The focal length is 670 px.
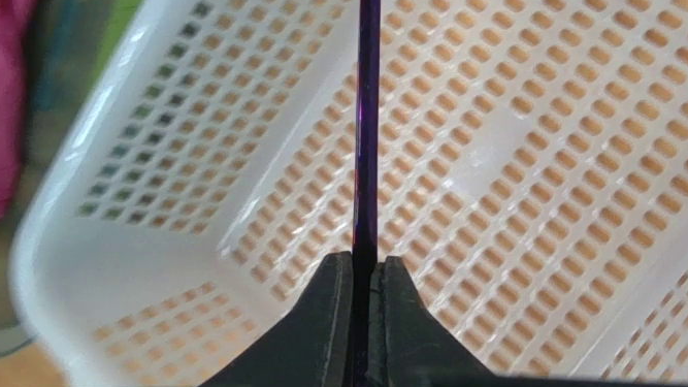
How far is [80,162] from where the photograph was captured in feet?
0.941

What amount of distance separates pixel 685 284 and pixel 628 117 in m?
0.077

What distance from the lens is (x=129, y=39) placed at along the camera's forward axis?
27.3 centimetres

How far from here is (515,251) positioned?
31.1 cm

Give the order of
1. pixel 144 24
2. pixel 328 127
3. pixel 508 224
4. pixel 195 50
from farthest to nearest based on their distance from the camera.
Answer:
pixel 328 127 > pixel 508 224 > pixel 195 50 > pixel 144 24

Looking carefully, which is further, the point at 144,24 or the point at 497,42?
the point at 497,42

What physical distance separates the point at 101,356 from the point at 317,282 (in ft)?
0.644

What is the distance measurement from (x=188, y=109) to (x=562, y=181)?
0.577 ft

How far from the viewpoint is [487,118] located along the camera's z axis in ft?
1.041

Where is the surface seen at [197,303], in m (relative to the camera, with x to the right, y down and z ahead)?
(-0.073, 0.055, 0.336)

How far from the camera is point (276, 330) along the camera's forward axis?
0.099 metres

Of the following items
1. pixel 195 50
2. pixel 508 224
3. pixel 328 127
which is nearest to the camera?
pixel 195 50

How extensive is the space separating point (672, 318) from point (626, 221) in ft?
0.162

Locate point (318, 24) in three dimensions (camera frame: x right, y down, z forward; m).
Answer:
(-0.013, -0.085, 0.333)

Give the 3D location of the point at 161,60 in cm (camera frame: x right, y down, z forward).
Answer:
(-7.7, -5.6, 28.2)

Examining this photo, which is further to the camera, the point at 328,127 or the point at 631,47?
the point at 328,127

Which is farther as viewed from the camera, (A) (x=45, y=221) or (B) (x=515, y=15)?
(B) (x=515, y=15)

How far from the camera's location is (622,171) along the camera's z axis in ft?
0.964

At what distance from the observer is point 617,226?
0.294 meters

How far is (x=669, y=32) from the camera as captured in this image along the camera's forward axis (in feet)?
0.944

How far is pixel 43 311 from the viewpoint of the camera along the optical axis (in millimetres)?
290

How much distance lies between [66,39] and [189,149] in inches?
6.00

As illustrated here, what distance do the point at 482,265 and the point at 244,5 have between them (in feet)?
0.533
